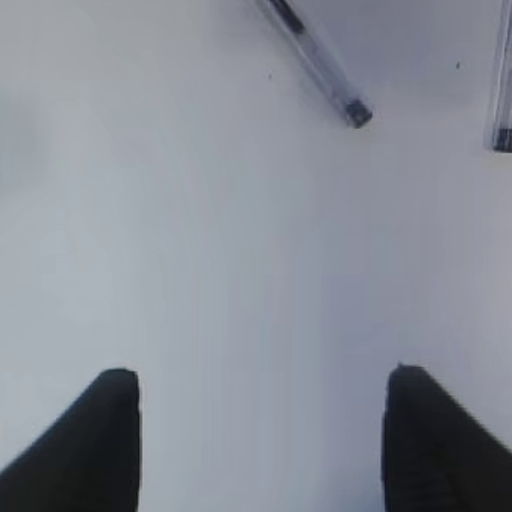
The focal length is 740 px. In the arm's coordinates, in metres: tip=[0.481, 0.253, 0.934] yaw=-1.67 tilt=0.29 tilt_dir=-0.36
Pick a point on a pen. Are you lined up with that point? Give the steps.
Pen: pixel (312, 53)
Going straight down, the gripper lands at: (225, 275)
Gap right in the picture ≈ 0.031 m
Gap up in the picture ≈ 0.081 m
Picture right, in the arm's axes = (cos(yaw), sin(yaw)) = (cos(-1.67), sin(-1.67)) = (-0.099, -0.995)
Picture up, in the arm's axes = (-sin(yaw), cos(yaw)) = (0.995, -0.099)
Move = gap right × picture right + gap up × picture up = 0.031 × (-0.099, -0.995) + 0.081 × (0.995, -0.099) = (0.078, -0.039) m
Target = tip + move = (0.481, 0.253) + (0.078, -0.039) = (0.559, 0.214) m
Length of the move = √(0.078² + (-0.039)²) = 0.087 m
Lined up (within 0.02 m)? 0.087 ≥ 0.02, so no
